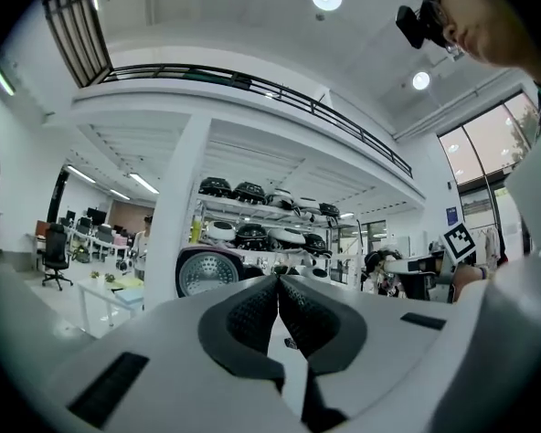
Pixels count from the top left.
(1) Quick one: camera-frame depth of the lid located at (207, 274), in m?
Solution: about 0.51 m
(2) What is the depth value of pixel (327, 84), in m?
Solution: about 2.37 m
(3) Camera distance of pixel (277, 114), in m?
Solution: about 1.36 m
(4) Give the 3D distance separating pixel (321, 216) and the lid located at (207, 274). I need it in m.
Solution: about 1.30 m
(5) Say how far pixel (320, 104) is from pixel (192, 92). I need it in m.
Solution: about 2.14 m
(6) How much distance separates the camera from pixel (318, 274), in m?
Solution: about 1.50 m
